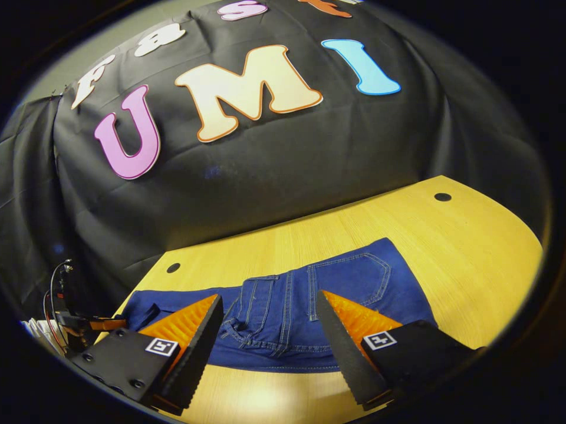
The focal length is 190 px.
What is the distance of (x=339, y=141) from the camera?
18.88 inches

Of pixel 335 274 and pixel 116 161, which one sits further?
pixel 116 161

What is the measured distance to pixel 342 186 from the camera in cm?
54.0

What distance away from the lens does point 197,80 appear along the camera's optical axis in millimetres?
377

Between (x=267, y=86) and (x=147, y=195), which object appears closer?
(x=267, y=86)

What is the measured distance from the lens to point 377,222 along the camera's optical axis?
1.437ft

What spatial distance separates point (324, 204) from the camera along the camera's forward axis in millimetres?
562

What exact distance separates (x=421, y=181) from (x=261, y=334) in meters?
0.725

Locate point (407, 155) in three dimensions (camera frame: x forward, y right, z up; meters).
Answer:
(0.504, 0.422, 0.214)

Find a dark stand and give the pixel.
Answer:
(65, 312)

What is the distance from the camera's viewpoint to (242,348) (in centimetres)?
19.3

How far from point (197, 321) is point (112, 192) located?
0.636 meters

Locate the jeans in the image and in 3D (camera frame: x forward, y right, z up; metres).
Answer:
[289, 318], at (0.229, 0.013, -0.171)

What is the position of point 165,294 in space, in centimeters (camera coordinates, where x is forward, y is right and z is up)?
(35.3, -28.1, -22.8)

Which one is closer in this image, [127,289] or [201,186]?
[201,186]

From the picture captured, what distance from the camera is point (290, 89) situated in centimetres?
41.8

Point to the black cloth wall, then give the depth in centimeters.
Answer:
(272,171), 50.8 centimeters

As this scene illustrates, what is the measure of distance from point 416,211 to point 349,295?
0.348m

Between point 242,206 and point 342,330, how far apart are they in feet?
1.633

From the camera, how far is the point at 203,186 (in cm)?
50.8
